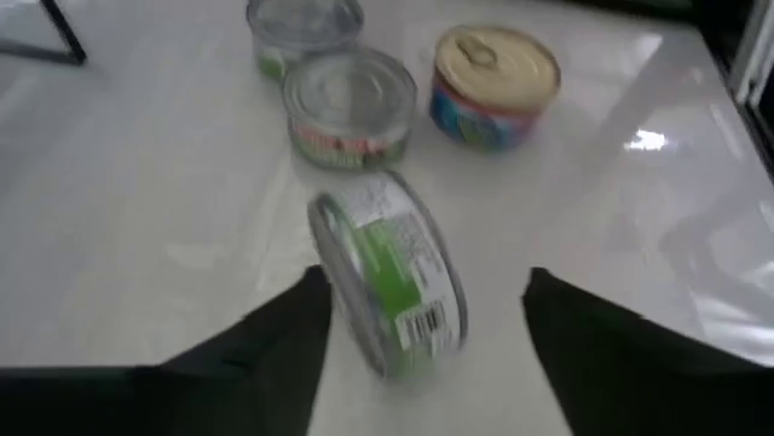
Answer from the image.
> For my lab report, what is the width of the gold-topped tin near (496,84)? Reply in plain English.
The gold-topped tin near (496,84) measures 0.079 metres across.
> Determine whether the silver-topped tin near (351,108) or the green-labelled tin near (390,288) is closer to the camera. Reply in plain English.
Comparing the silver-topped tin near (351,108) and the green-labelled tin near (390,288), the smaller distance from the camera belongs to the green-labelled tin.
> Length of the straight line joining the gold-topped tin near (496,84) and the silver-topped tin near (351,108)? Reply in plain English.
The distance separating the gold-topped tin near (496,84) and the silver-topped tin near (351,108) is roughly 0.095 metres.
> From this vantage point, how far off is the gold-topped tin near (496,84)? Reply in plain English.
The range from the camera to the gold-topped tin near (496,84) is 0.251 metres.
